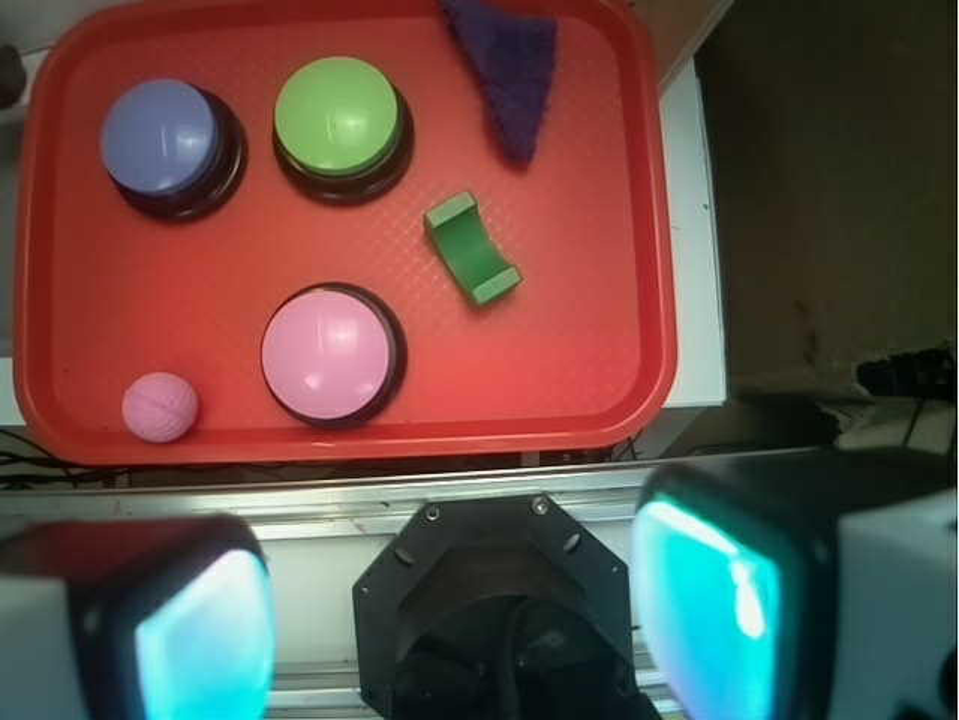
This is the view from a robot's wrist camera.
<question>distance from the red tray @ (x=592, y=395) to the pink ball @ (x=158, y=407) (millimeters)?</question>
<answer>258 millimeters</answer>
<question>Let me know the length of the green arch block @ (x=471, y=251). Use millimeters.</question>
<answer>63 millimeters</answer>
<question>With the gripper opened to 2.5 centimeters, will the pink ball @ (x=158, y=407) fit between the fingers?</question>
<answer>No</answer>
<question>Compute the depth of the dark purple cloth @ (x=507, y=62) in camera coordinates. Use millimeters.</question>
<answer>298 millimeters</answer>
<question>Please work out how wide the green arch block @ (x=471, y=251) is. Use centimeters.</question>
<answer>3 centimeters</answer>
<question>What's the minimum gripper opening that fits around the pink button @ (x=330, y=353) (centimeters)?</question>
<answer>8 centimeters</answer>
